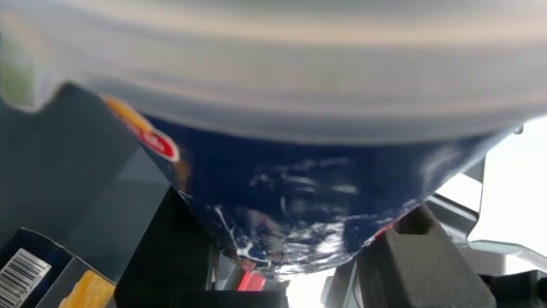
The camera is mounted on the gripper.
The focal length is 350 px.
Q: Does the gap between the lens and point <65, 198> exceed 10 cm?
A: yes
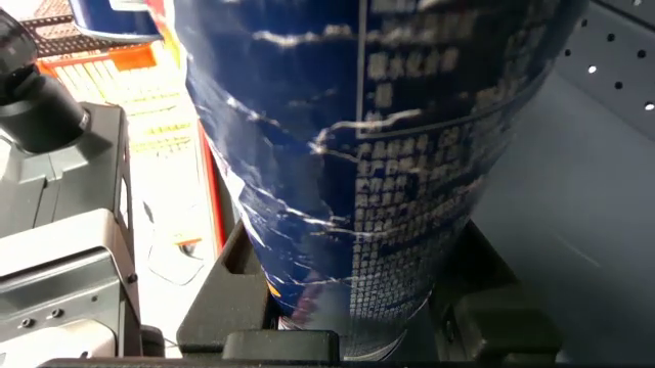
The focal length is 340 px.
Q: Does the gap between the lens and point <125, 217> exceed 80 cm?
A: no
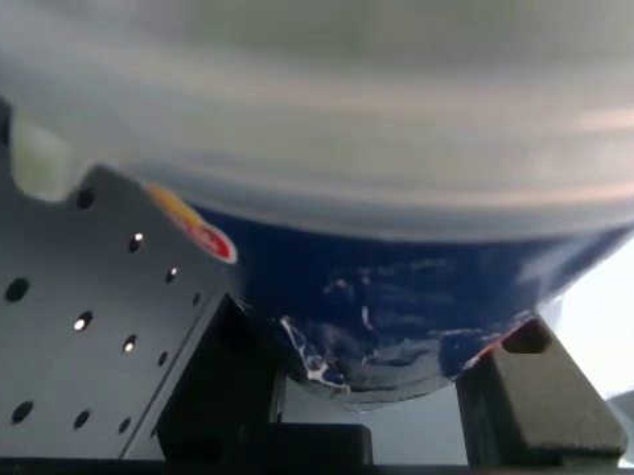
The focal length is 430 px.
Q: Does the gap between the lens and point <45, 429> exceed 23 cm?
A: no
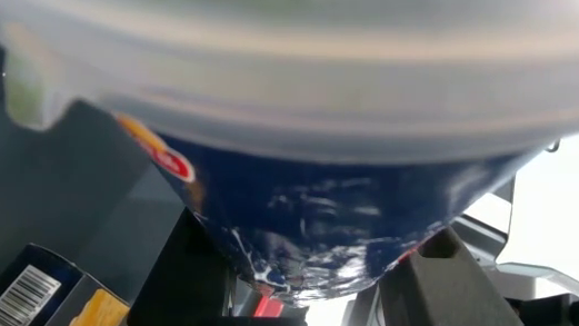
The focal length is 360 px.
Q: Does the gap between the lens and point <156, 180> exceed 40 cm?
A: no
